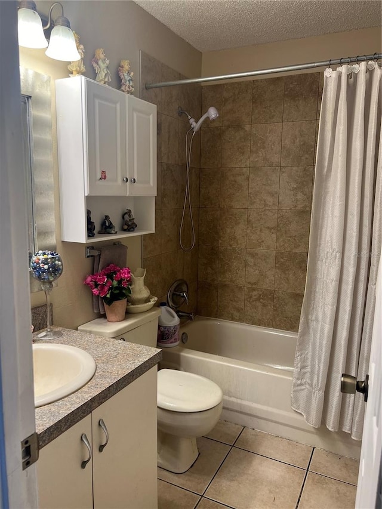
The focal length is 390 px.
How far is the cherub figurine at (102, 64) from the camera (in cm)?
196.1
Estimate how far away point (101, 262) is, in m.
2.13
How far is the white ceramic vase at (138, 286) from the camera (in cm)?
224.0
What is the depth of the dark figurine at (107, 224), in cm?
215.4
